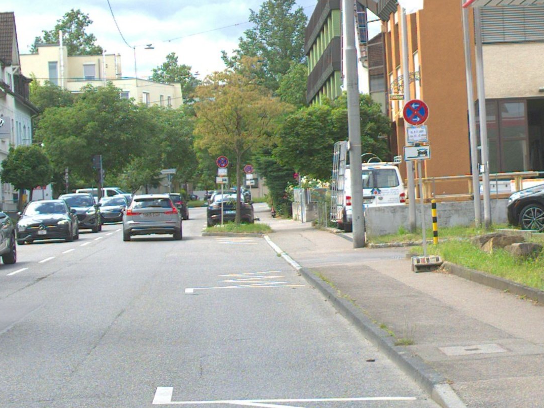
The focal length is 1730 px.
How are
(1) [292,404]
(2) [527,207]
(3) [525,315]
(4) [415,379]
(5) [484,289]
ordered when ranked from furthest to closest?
(2) [527,207] → (5) [484,289] → (3) [525,315] → (4) [415,379] → (1) [292,404]

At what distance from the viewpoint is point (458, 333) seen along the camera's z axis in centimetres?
1696

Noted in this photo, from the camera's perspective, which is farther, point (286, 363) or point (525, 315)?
point (525, 315)

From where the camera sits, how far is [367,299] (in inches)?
885

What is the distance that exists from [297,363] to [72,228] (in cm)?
4249

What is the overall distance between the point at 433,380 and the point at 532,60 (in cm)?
3851

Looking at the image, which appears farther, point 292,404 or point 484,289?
point 484,289

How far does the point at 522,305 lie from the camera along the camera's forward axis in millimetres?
19698

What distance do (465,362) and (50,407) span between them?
3.49 metres

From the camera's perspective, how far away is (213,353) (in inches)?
663

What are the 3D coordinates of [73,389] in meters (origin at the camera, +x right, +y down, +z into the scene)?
(-1.59, 1.47, 13.87)

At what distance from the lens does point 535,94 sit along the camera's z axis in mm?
50852

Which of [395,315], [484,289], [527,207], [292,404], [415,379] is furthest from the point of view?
[527,207]

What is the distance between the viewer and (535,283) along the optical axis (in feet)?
68.7

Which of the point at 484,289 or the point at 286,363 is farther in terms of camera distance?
the point at 484,289

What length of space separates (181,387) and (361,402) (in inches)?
69.1

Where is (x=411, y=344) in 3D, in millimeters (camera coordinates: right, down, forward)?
(1301, 1297, 16110)

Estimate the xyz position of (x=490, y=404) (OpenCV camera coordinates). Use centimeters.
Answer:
(151, 137, 1188)

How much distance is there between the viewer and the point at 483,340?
52.9 feet

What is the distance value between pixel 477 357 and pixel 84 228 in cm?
4384

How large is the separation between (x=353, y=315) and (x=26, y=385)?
772 cm

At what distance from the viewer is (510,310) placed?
18.9m

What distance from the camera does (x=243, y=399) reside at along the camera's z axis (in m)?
12.9
